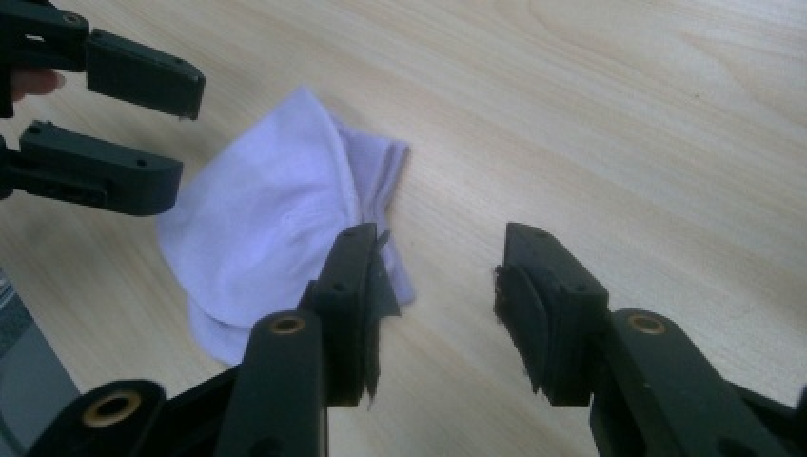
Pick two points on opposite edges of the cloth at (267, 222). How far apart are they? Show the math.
Actual size ≈ 9.7 cm
Edge pixels: (188, 294), (366, 134)
Size in the image = sqrt((366 - 188)^2 + (294 - 134)^2) = 239 px
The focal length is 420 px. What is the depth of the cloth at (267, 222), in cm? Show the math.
Distance from the camera = focal length * actual size / size in the image = 420 * 9.7 / 239 = 17.0 cm
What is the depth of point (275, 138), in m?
0.174
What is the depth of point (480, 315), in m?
0.141
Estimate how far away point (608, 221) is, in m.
0.140
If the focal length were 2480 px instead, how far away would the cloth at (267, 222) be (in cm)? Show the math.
Distance from the camera = focal length * actual size / size in the image = 2480 * 9.7 / 239 = 100.7 cm
